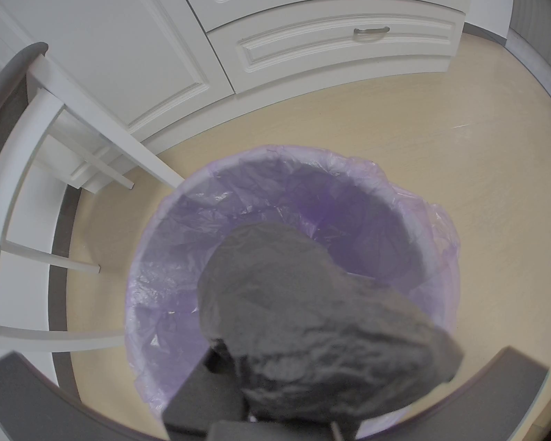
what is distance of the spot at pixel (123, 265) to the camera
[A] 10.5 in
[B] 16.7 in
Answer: B
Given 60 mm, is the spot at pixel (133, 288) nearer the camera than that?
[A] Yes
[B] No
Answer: B
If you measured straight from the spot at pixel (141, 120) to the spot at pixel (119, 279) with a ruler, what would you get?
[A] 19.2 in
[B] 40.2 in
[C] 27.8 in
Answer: A
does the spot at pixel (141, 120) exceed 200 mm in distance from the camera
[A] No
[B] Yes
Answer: B
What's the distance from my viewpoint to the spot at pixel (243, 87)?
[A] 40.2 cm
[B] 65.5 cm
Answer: A
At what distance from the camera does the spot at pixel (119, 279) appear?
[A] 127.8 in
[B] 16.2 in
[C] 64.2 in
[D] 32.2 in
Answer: B
